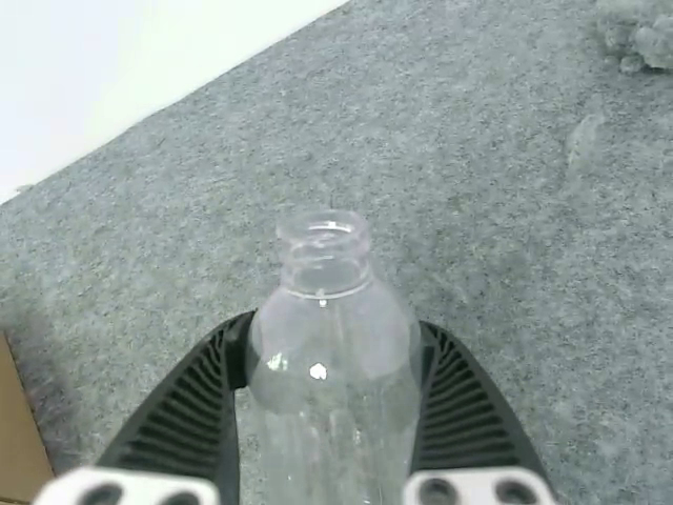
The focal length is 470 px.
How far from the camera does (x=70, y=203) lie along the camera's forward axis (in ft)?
1.248

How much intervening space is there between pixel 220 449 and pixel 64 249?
0.330m

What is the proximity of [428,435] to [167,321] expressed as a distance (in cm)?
24.5

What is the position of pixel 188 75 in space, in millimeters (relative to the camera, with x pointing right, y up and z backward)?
(-140, 159, -425)

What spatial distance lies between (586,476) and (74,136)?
0.451 meters

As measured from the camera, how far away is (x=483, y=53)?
1.139 ft

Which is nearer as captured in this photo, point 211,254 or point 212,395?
point 212,395

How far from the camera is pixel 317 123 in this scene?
0.355 meters

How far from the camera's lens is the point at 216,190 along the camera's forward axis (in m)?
0.346

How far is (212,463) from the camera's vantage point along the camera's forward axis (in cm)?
8.3

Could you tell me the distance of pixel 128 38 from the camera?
0.396 m

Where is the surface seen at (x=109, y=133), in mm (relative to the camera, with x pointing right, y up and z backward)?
(-208, 106, -420)

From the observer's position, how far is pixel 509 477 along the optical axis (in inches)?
2.93

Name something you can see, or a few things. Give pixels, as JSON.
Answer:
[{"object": "uncapped bottle", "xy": [324, 264]}]

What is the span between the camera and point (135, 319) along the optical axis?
0.305 m

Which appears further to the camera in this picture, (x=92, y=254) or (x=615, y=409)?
(x=92, y=254)

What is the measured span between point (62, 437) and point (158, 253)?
125 mm

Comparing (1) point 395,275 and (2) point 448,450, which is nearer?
(2) point 448,450
